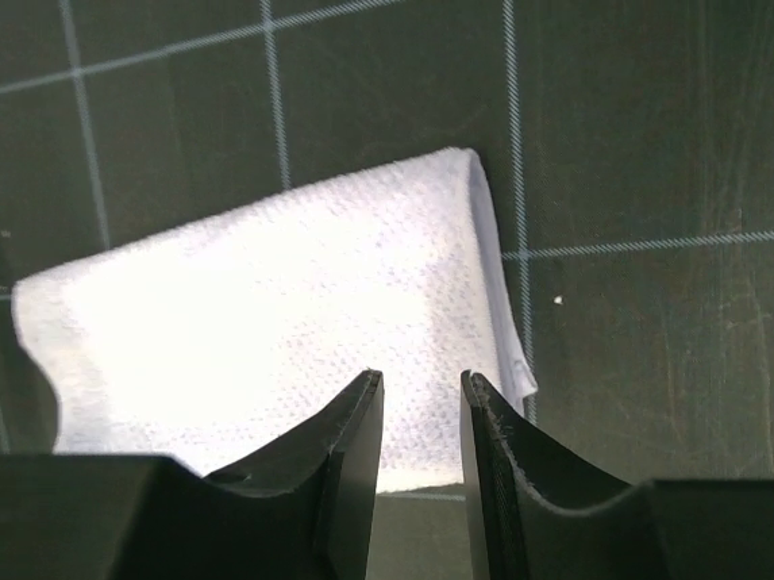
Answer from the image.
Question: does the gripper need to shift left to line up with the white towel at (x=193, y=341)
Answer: yep

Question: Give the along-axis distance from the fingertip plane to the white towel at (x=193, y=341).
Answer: roughly 6.6 cm

